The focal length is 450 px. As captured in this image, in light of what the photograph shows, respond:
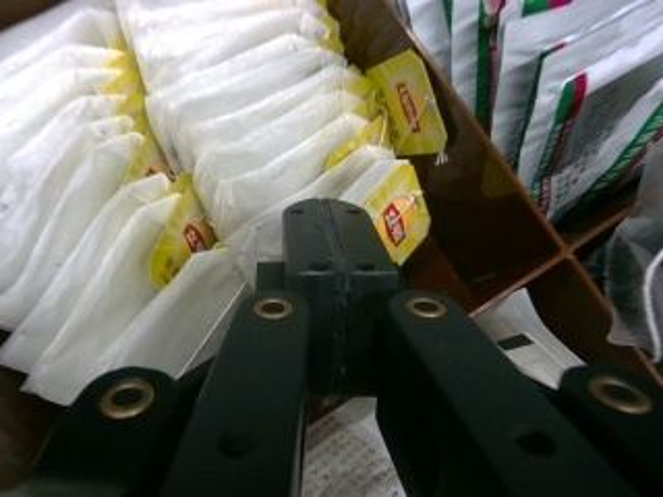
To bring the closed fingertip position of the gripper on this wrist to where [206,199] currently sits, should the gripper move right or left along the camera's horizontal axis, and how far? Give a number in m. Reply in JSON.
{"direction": "left", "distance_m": 0.033}

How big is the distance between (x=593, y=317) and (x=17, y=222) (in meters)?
0.135

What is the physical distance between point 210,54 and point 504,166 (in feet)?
0.270

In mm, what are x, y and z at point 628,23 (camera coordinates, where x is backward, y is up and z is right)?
(-116, 55, 72)

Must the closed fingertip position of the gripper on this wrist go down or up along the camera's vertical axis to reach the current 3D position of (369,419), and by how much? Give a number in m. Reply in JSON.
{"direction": "down", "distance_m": 0.039}

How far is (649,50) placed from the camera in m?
0.123

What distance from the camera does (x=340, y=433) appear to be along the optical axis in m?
0.107

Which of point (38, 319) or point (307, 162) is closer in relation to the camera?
point (38, 319)

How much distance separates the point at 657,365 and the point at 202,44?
135mm

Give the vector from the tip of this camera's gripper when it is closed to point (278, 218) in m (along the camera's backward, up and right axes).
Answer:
(-0.006, 0.010, -0.014)

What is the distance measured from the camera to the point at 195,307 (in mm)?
110

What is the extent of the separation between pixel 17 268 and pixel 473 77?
126mm

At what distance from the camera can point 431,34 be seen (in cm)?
12.4

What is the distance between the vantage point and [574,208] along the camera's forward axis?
132 mm

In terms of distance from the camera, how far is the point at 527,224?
114 mm

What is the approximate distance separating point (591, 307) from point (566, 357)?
0.013 metres

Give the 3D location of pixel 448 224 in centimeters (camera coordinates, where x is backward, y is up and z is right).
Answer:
(-13.9, 0.7, 3.5)

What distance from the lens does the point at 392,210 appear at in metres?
0.124

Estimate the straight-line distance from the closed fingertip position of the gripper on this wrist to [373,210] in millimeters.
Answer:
18

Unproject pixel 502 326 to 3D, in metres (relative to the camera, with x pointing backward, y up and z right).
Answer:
(-0.104, -0.017, 0.038)

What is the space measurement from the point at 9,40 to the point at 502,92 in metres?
0.128

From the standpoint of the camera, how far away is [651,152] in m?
0.108

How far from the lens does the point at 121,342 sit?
102 millimetres

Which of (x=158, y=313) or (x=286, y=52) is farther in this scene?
(x=286, y=52)

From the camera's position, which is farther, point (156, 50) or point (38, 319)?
point (156, 50)
